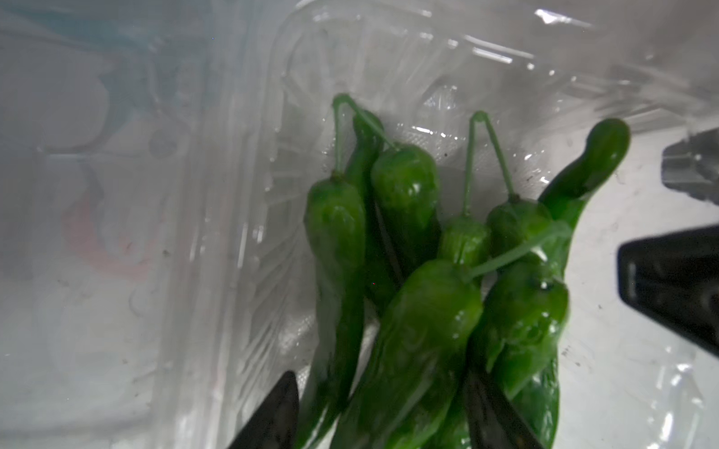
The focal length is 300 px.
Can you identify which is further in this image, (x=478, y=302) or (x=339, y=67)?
(x=339, y=67)

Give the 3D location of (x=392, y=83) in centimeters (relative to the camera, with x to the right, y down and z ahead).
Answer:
(1.3, -4.9, 11.0)

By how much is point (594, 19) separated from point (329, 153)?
0.115m

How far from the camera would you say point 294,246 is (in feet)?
0.386

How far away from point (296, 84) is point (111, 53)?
5.9 centimetres

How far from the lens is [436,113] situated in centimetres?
11.3

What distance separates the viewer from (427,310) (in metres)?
0.080

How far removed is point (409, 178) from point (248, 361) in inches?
3.65

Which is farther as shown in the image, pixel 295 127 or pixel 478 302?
pixel 295 127

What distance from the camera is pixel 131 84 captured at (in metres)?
0.104

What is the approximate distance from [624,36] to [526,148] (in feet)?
0.189

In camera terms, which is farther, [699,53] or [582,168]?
[699,53]

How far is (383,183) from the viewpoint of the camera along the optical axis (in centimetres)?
9.1

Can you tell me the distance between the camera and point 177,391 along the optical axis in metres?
0.124

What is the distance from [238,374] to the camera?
125 mm

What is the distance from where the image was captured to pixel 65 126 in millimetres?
105

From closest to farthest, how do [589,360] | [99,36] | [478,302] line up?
1. [478,302]
2. [99,36]
3. [589,360]

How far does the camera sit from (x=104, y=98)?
0.104 meters

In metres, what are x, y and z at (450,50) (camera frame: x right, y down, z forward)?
(0.034, -0.061, 0.109)

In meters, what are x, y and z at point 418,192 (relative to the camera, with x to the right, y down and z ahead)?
(0.018, -0.009, 0.090)

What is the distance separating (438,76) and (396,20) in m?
0.024

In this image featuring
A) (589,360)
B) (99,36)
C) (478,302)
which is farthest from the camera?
(589,360)
